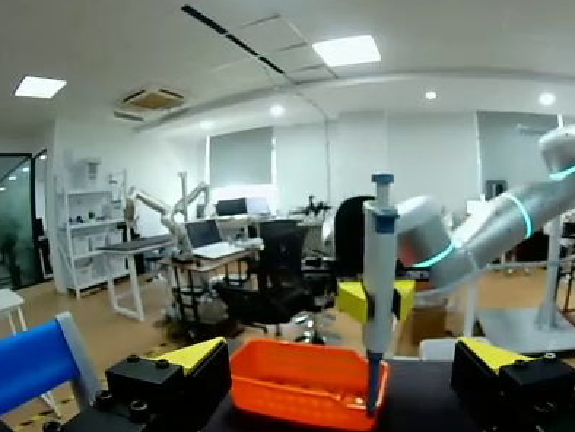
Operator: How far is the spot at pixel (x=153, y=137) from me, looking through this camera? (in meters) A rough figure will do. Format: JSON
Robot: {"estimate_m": 5.4}
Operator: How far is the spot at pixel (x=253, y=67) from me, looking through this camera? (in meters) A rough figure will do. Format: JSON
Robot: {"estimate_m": 3.3}
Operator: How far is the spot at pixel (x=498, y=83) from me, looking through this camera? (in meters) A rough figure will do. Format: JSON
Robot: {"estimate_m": 3.0}
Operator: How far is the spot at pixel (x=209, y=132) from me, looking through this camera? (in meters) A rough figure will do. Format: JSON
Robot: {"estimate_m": 5.9}
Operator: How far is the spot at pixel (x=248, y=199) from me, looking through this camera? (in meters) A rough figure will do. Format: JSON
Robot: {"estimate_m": 6.1}
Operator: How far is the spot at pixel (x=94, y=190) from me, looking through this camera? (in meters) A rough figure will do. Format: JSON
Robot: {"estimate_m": 4.1}
